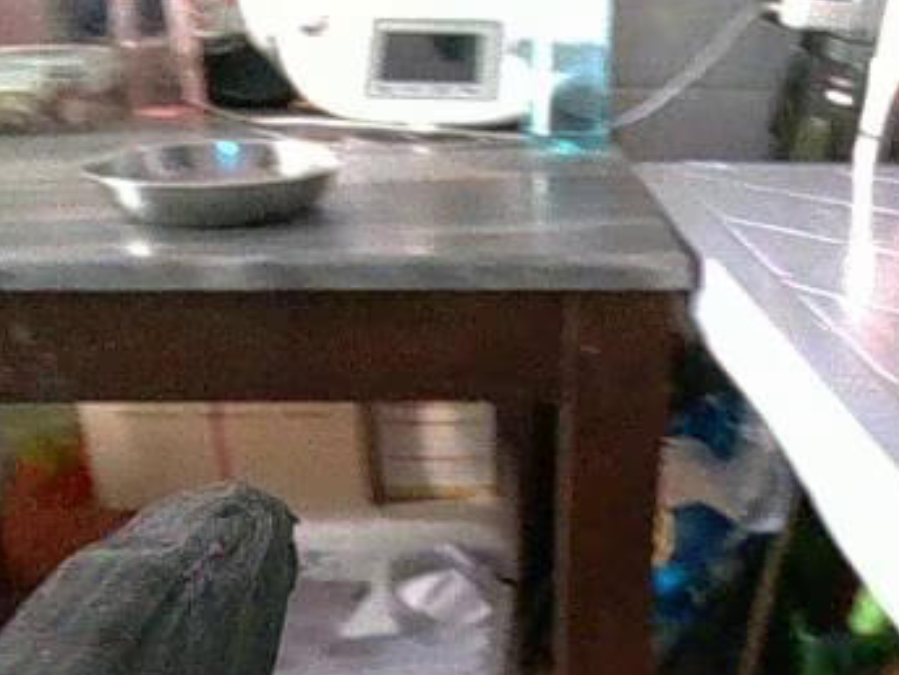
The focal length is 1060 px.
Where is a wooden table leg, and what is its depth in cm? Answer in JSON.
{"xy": [615, 385], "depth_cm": 64.9}
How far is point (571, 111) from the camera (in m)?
0.90
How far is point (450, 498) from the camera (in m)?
1.23
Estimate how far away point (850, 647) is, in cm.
110.0
